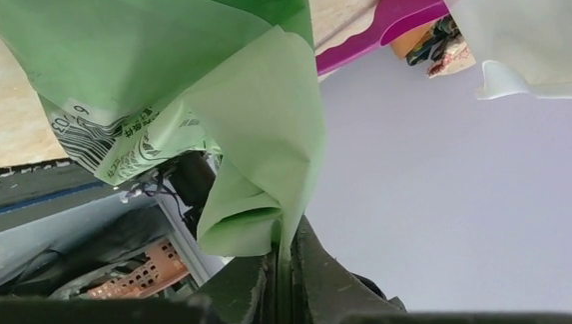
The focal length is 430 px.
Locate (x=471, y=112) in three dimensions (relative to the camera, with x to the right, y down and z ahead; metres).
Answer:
(0.363, -0.097, 0.842)

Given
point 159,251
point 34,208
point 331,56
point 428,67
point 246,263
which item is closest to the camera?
point 246,263

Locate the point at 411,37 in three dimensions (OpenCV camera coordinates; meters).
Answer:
(0.197, -0.195, 0.678)

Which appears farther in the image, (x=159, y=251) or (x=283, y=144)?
(x=159, y=251)

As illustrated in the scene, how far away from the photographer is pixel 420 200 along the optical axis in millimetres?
883

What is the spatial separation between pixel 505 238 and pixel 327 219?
0.357m

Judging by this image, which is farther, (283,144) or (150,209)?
(150,209)

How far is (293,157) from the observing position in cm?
12.6

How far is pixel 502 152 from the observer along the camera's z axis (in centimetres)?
83.9

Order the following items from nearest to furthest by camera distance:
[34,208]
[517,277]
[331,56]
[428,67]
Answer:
[34,208] → [331,56] → [428,67] → [517,277]

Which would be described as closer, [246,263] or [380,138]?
[246,263]

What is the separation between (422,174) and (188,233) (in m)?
0.520

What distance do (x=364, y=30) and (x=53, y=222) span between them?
16.88 inches

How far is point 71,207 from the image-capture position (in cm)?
48.9

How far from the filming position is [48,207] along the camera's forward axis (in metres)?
0.427

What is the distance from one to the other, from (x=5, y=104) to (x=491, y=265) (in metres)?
0.889

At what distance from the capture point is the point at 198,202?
0.608 meters

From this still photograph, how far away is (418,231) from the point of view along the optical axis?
89.1 cm

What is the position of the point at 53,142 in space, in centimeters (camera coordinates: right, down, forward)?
(-16.4, -1.4, 30.2)

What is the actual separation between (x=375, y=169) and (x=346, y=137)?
89mm

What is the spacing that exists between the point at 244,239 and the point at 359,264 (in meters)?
0.849

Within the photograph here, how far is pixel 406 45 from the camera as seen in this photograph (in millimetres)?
728

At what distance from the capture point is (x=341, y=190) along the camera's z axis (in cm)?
91.6
